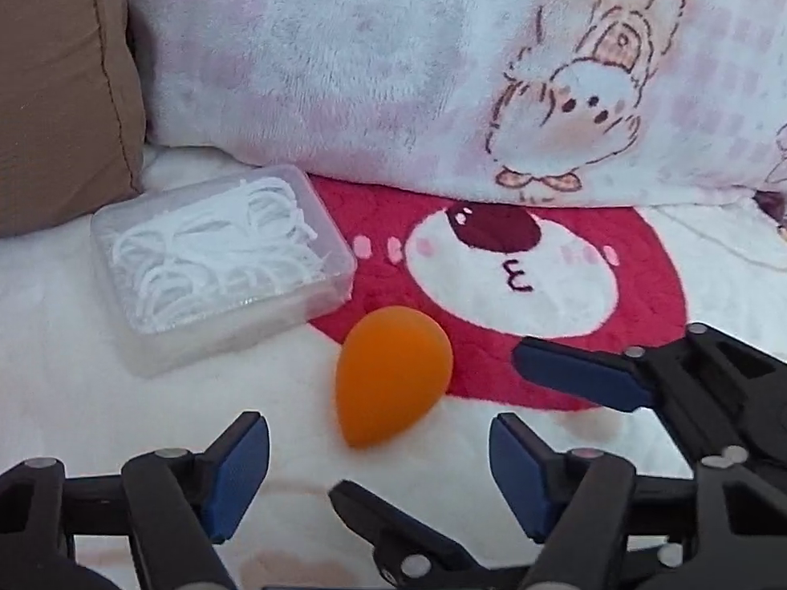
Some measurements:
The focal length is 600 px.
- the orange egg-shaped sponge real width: 4 cm
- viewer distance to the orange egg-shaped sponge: 20 cm
